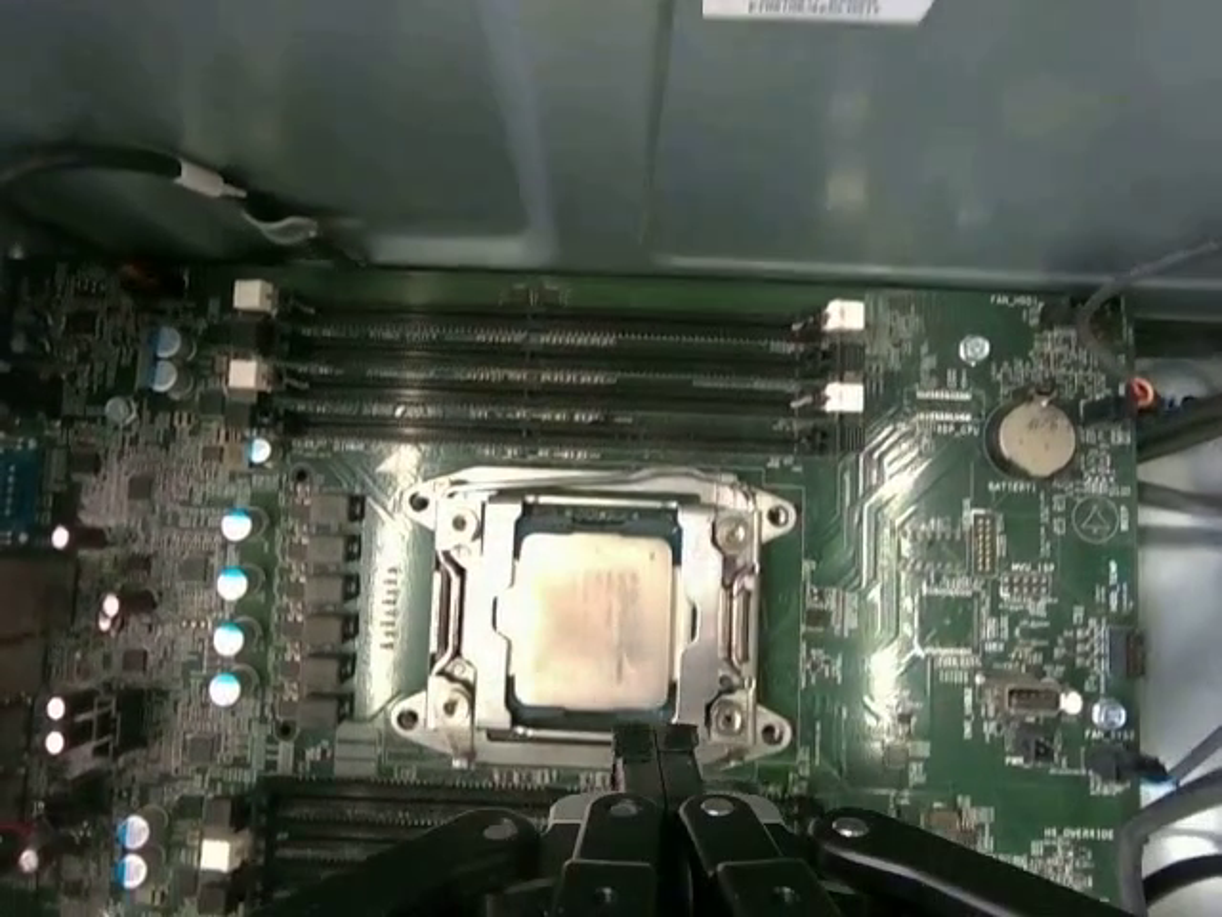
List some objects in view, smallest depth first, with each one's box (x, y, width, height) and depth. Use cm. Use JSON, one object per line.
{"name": "black cable", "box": [1169, 726, 53, 55], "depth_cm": 16.3}
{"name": "black cable", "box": [1115, 770, 107, 147], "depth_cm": 16.7}
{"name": "black cable", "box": [0, 145, 357, 119], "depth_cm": 18.0}
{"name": "black cable", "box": [1077, 239, 145, 139], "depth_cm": 18.7}
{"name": "black RAM slot", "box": [281, 413, 582, 42], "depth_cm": 18.9}
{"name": "metal CPU socket bracket", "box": [390, 466, 408, 302], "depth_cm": 18.9}
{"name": "black cable", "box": [1144, 854, 78, 52], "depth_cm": 19.6}
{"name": "green computer motherboard", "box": [0, 262, 1142, 655], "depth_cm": 19.8}
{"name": "black RAM slot", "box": [304, 380, 517, 40], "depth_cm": 19.8}
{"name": "black RAM slot", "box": [283, 340, 553, 38], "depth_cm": 20.0}
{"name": "black RAM slot", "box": [292, 302, 529, 36], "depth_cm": 20.1}
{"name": "black cable", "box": [1136, 395, 86, 67], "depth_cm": 20.9}
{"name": "black cable", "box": [1138, 481, 84, 35], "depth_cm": 21.0}

